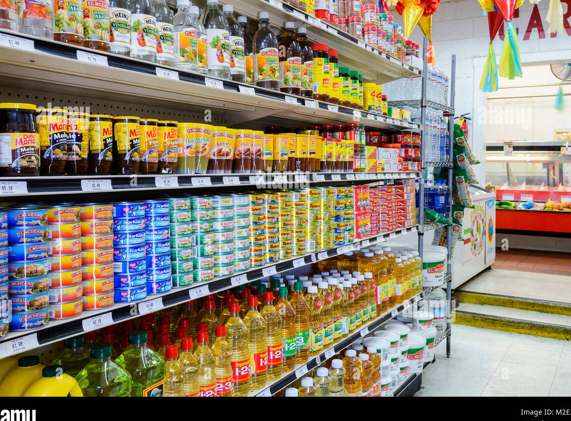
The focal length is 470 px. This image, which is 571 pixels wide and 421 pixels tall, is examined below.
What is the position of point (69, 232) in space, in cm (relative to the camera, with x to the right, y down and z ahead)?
(-65, 7, 141)

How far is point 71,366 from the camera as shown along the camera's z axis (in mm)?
1564

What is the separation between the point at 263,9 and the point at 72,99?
100 centimetres

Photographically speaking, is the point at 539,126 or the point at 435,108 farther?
the point at 539,126

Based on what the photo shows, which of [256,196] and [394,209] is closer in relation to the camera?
[256,196]

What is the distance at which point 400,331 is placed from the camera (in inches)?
137

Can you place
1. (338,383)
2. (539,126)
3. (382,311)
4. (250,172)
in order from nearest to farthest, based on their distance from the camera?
(250,172)
(338,383)
(382,311)
(539,126)

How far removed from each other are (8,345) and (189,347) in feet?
2.27

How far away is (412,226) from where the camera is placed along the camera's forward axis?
3893 mm

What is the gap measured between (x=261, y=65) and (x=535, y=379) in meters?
3.46

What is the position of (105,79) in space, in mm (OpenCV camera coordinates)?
(-663, -482, 1710)

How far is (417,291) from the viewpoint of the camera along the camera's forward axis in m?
3.91

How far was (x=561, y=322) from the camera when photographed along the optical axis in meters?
5.05

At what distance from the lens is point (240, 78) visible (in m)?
2.03

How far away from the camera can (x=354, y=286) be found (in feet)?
9.74

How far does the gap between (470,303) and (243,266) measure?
4.49 meters

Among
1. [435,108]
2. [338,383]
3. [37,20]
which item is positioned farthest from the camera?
[435,108]

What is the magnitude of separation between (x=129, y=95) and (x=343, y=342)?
5.90 ft

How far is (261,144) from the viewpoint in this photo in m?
2.22

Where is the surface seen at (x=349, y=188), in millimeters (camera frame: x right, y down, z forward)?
(402, -137, 2942)

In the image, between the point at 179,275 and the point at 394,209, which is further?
the point at 394,209

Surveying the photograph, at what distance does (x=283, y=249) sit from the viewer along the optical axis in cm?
239

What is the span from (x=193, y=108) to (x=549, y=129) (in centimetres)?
923
